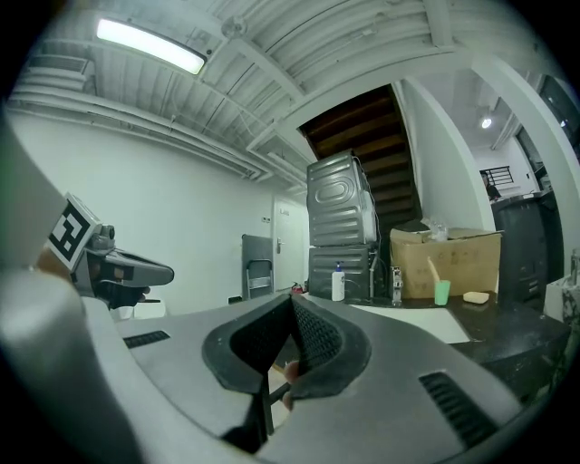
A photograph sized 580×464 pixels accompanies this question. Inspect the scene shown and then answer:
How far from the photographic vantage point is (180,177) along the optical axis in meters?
1.64

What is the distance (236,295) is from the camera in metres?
2.06

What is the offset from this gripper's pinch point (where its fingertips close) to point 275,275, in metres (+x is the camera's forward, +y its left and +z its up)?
(2.674, 0.287, -0.992)

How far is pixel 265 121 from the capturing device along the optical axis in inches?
67.21

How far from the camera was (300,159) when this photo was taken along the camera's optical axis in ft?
8.26

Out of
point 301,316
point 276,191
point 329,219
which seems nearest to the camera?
point 301,316

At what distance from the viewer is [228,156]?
1927 millimetres

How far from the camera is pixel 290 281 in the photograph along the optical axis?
3075 millimetres

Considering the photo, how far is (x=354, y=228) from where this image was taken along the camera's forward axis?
0.98 metres

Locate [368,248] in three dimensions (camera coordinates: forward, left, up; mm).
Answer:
(904, -565, -162)

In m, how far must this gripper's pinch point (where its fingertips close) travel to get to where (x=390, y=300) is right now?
0.71

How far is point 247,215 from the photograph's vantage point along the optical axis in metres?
2.50

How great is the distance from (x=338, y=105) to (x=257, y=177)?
1888 mm

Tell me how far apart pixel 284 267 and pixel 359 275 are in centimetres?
225.4

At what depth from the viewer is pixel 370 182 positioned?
6.385 feet

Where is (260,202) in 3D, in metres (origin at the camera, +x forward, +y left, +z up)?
(2.775, 0.607, 0.493)

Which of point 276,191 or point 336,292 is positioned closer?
point 336,292

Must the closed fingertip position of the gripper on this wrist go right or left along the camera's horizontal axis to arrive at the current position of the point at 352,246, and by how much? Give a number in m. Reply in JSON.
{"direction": "right", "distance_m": 0.477}

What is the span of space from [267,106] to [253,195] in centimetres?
159.8

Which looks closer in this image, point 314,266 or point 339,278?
point 339,278

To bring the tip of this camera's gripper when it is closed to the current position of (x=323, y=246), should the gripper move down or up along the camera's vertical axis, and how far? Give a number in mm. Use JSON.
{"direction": "down", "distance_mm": 116}

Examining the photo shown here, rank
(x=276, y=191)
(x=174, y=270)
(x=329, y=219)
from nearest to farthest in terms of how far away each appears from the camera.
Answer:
(x=329, y=219) → (x=174, y=270) → (x=276, y=191)

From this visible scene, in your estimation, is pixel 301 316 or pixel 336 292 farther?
pixel 336 292

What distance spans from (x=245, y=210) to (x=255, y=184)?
0.64 metres

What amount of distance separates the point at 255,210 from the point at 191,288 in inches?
68.08

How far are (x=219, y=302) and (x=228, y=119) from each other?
274.1 centimetres

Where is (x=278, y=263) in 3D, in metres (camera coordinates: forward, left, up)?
(2.899, 0.244, -0.798)
